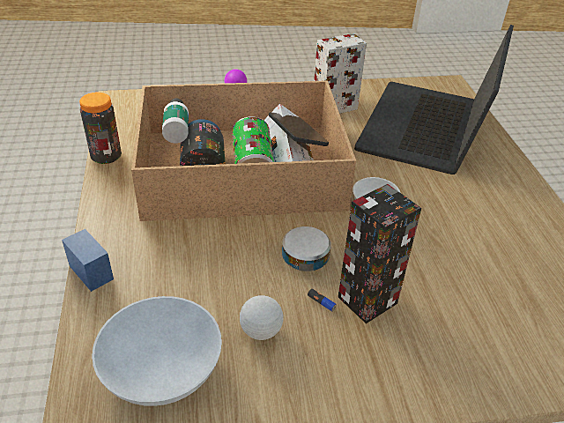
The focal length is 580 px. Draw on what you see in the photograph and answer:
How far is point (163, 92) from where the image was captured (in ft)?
4.088

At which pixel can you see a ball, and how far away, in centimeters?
[261, 317], 85.2 centimeters

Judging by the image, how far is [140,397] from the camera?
79.6cm

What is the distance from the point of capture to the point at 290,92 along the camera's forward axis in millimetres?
1282

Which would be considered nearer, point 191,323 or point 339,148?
point 191,323

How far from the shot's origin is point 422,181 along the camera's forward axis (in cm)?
121.1

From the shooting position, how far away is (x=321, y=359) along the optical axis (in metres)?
0.870

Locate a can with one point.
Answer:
(252,141)

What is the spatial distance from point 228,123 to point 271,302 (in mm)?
568

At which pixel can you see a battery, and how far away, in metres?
(322, 300), 0.942 metres

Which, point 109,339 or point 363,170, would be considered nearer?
point 109,339

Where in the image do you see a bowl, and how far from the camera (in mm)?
[157,350], 868 mm

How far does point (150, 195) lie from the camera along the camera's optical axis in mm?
1051

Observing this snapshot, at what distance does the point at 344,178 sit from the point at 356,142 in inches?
9.51

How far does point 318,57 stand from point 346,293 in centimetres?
62.4

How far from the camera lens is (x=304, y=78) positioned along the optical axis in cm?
289.6

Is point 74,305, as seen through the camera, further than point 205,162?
No

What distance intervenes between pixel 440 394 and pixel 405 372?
0.056m

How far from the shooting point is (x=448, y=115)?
1.393 meters

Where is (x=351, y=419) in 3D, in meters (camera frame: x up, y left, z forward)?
(-0.286, -0.095, 0.798)

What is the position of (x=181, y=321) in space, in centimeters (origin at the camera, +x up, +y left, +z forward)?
(-16.7, 15.4, 88.4)
